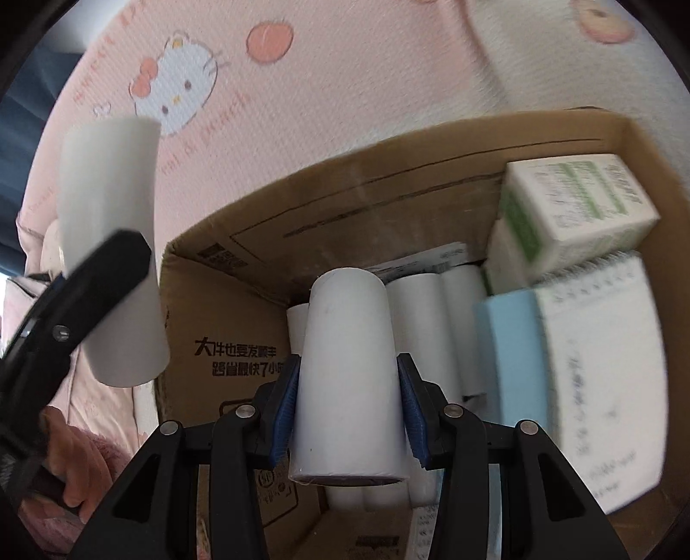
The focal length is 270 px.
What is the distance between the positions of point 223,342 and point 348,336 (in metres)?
0.100

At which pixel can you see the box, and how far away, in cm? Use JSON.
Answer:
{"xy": [345, 207], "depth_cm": 13.8}

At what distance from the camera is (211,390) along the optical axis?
0.144m

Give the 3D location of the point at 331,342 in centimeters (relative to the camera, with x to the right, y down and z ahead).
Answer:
(-0.5, 2.3, 10.7)

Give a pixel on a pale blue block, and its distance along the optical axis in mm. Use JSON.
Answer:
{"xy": [509, 358], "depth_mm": 107}

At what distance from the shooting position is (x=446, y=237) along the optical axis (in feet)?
0.537

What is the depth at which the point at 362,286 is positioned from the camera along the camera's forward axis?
0.423 feet

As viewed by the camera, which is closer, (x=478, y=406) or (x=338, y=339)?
(x=338, y=339)

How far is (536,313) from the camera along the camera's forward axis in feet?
0.339

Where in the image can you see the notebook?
(600, 366)

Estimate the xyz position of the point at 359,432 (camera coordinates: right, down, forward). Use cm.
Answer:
(0.5, 5.2, 8.3)

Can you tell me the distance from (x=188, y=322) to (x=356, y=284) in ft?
0.346

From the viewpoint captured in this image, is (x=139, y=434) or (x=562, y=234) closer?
(x=562, y=234)

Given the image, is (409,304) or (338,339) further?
(409,304)

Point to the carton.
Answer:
(578, 203)

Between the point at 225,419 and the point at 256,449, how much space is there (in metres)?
0.015

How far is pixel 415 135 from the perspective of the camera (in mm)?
102

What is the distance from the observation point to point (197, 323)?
0.486 ft

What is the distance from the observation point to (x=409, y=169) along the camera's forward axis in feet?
0.385

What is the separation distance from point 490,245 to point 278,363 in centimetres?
18.6

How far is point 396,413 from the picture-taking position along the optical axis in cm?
9.2
